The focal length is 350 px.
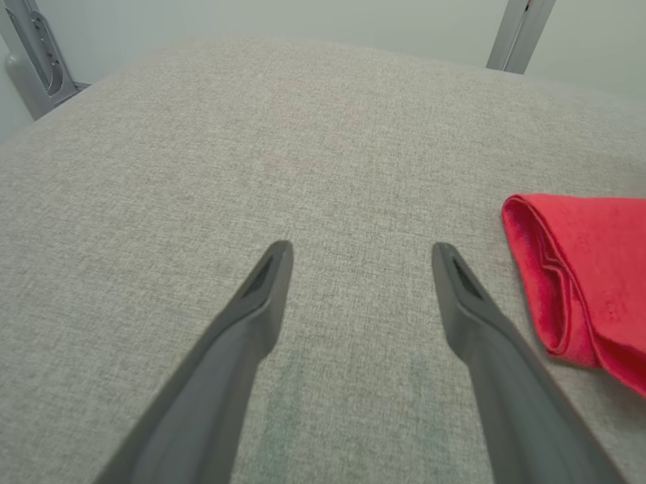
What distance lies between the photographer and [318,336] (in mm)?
144

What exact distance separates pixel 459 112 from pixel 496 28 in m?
0.464

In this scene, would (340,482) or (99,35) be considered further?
(99,35)

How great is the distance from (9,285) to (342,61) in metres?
0.299

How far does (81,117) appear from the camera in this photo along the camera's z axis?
0.259 meters

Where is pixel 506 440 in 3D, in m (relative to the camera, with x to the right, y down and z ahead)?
(0.033, 0.036, 0.059)

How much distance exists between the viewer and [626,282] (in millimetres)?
140

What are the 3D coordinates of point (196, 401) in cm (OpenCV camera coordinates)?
(-2.3, 2.9, 6.4)

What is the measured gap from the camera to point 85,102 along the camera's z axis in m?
0.280

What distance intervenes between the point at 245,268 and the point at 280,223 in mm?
31

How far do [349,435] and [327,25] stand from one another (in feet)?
2.336

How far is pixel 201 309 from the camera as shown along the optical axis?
151mm

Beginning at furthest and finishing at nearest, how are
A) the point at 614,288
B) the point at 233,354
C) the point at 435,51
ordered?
the point at 435,51 → the point at 614,288 → the point at 233,354

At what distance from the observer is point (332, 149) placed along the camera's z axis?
22.3 cm

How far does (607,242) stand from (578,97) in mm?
227

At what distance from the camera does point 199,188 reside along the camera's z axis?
198 millimetres

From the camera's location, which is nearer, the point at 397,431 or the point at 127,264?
the point at 397,431

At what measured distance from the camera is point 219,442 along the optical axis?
0.215ft

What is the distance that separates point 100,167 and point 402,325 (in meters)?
0.196

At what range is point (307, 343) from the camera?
0.142 m

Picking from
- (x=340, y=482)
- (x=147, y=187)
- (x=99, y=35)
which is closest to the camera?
(x=340, y=482)

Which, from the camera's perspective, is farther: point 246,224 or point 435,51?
point 435,51

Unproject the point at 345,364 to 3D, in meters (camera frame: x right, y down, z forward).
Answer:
(0.009, 0.048, 0.137)
